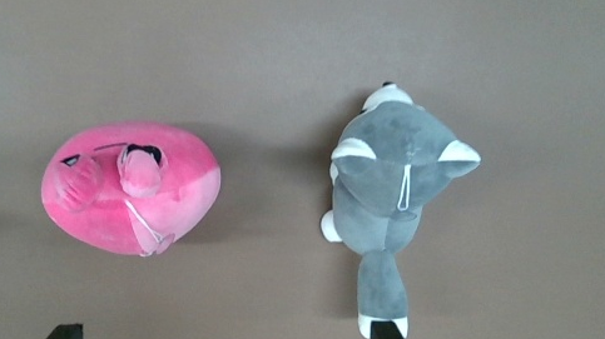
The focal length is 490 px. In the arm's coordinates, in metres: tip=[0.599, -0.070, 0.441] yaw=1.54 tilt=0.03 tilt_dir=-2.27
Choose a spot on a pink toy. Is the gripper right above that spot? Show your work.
Pink toy: pixel (133, 188)
Where the gripper would land: (255, 168)
Gap right in the image ~ -0.103 m
Gap up in the image ~ 0.006 m (measured in the arm's xy plane; from this camera angle, the point appears below the landing spot)
Image right, in the arm's axes = (cos(yaw), sin(yaw)) = (cos(1.54), sin(1.54)) = (0.031, 1.000)
Image up, in the arm's axes = (-sin(yaw), cos(yaw)) = (-1.000, 0.031)
Move = gap right * image right + gap up * image up = -0.103 * (0.031, 1.000) + 0.006 * (-1.000, 0.031) = (-0.009, -0.103) m
New position = tip + move = (0.599, -0.070) + (-0.009, -0.103) = (0.590, -0.173) m
Length of the move = sqrt((-0.009)**2 + (-0.103)**2) = 0.103 m
Lined up (within 0.02 m)? 0.103 >= 0.02, so no
